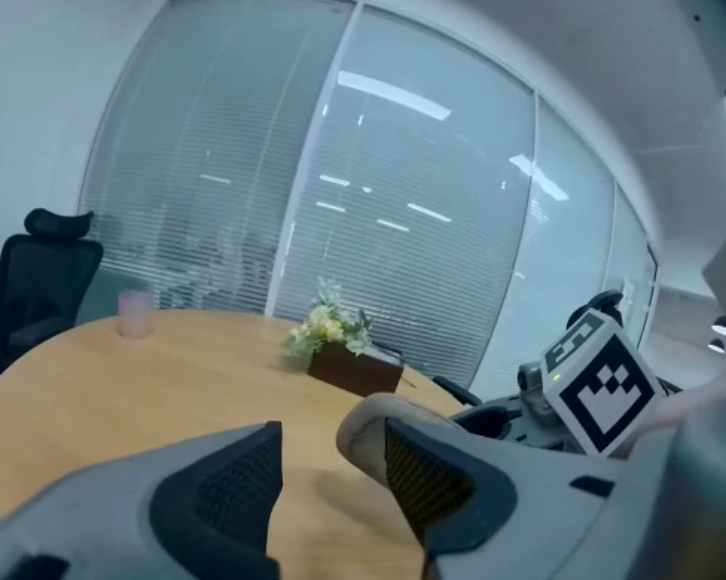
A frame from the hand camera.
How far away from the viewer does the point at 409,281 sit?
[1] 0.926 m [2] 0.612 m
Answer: 1
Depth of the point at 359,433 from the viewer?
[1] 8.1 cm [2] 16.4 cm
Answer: 2
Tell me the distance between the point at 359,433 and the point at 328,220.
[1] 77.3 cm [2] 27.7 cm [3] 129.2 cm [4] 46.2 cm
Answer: 1
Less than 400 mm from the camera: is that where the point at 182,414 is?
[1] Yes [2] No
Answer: 1
